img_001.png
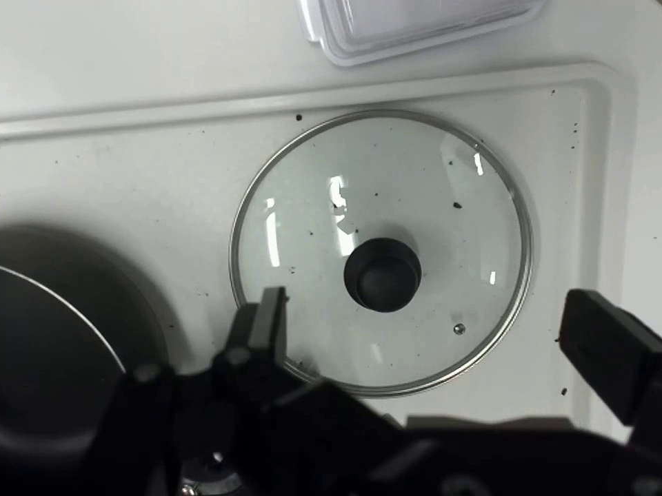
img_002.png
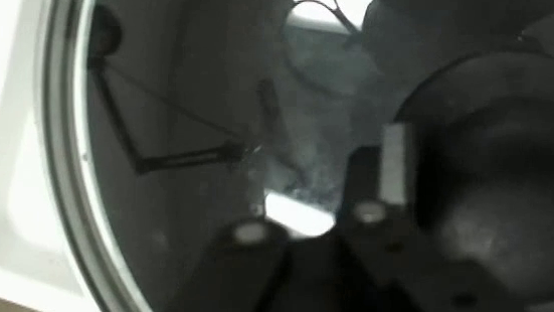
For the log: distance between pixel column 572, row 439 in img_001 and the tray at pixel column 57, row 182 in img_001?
41.8 centimetres
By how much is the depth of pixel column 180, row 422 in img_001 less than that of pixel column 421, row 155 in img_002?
5.3 centimetres
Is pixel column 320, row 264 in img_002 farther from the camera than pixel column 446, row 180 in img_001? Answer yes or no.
no
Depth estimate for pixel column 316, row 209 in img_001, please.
41.2 centimetres
